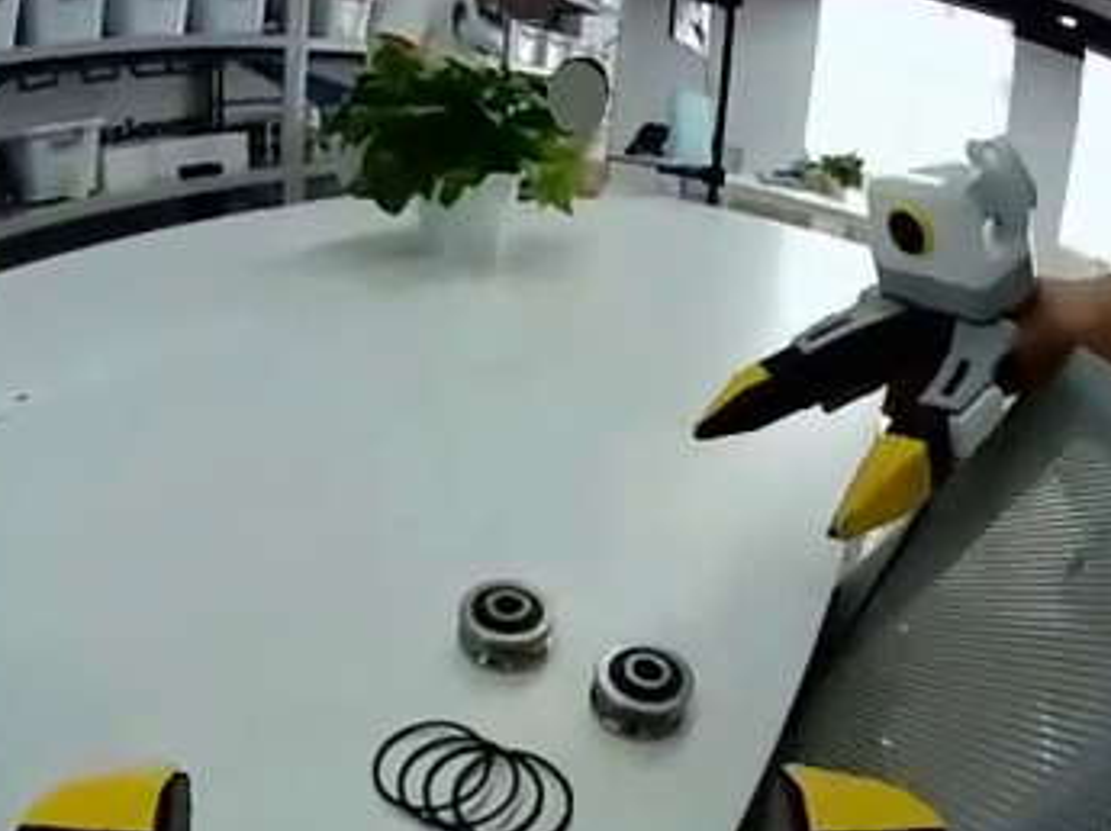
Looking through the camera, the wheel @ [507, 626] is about 29 centimeters away.
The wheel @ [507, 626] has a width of 4 centimeters.
